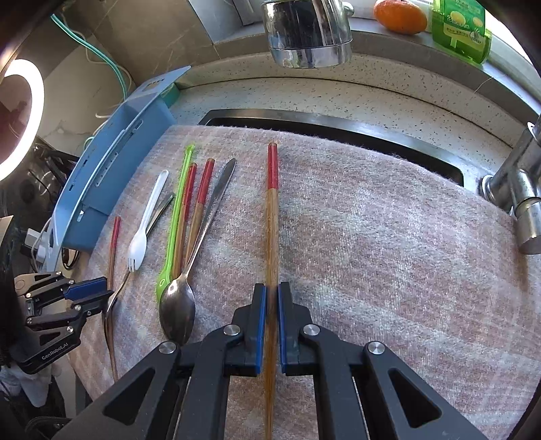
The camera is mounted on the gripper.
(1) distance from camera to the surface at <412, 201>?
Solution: Approx. 11.9 centimeters
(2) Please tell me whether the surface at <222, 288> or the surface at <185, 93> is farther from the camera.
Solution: The surface at <185, 93>
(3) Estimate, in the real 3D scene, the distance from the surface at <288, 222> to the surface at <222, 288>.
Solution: Approx. 6.4 centimeters
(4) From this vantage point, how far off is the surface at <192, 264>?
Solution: Approx. 14.2 centimeters
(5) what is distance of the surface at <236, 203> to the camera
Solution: Approx. 15.8 centimeters
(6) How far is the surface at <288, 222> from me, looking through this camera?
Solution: Approx. 13.9 centimeters
